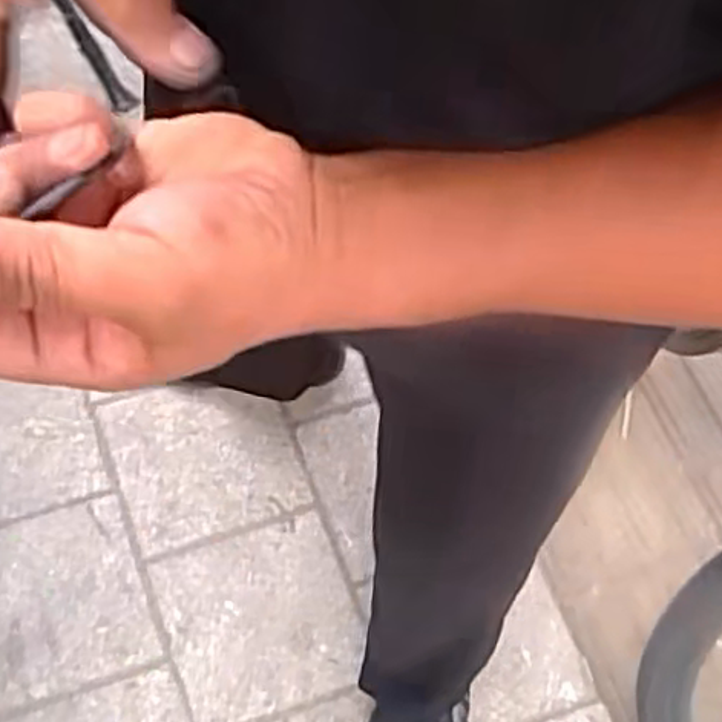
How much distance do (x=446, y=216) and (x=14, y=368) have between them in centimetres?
15.4

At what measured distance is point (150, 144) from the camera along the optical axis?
1.153 feet

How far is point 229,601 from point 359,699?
212 millimetres

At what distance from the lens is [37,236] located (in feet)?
0.980

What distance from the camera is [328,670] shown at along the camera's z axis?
3.866 feet

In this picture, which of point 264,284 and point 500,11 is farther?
point 264,284

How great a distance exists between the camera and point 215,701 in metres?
1.159

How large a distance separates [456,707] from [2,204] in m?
0.968

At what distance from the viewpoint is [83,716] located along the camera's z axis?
113.3cm

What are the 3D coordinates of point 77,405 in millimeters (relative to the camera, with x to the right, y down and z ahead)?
(-395, 66, 1357)

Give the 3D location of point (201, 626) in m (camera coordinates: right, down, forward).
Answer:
(-0.206, 0.341, 1.205)

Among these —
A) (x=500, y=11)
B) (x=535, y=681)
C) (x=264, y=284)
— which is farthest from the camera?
(x=535, y=681)

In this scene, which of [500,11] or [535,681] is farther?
[535,681]

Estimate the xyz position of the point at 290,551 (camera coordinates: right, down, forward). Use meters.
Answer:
(-0.095, 0.255, 1.269)

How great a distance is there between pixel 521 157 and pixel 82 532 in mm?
1064

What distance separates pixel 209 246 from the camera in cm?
30.6

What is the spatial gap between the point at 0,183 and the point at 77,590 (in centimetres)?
101.8

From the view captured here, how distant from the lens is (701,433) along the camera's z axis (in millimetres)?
1368

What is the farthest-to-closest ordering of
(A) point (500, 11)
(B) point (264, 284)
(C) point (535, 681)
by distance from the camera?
(C) point (535, 681) → (B) point (264, 284) → (A) point (500, 11)

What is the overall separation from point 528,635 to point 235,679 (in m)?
0.381

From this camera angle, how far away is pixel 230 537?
127.5 cm

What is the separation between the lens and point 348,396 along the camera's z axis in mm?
1384
